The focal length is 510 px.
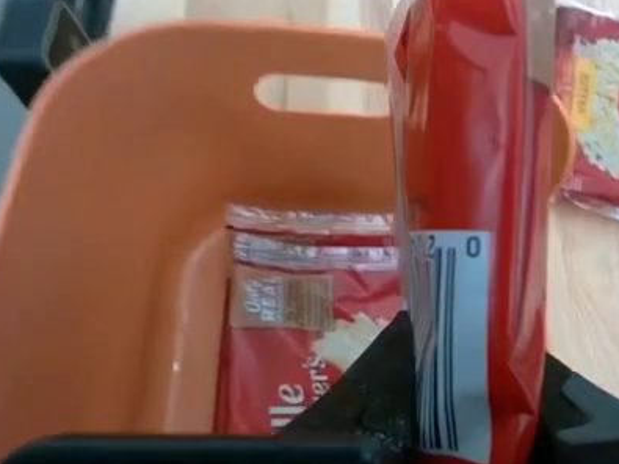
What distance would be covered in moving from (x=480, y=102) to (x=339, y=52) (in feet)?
0.47

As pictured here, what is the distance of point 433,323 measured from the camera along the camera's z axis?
0.06 metres

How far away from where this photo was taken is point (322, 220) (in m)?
0.26

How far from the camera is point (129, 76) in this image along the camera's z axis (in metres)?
0.20

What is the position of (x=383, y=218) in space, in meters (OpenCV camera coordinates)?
(0.039, -0.007, 0.263)

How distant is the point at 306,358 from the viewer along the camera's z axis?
8.36 inches

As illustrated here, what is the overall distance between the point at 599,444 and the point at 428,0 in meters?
0.06

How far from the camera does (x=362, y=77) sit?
20.1 centimetres

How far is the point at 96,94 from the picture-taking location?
0.19 metres

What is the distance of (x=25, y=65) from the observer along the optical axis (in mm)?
273

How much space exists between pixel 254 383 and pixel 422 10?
172 mm

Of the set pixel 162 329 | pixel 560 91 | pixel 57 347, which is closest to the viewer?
pixel 57 347

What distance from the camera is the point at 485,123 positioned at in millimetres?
59

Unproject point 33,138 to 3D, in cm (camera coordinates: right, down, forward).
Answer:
(-8.2, -2.8, 16.7)

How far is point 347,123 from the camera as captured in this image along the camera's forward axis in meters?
0.22

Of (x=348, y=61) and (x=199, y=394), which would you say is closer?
(x=348, y=61)

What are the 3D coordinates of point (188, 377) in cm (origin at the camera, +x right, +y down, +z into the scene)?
(-5.5, 6.8, 24.5)

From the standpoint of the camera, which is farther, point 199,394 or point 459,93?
point 199,394

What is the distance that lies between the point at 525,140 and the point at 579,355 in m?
0.24

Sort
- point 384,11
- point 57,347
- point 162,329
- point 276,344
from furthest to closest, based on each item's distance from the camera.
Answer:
point 384,11 → point 162,329 → point 276,344 → point 57,347

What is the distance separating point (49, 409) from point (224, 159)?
0.12 m

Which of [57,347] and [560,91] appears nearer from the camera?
[57,347]

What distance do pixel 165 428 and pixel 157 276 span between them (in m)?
0.07
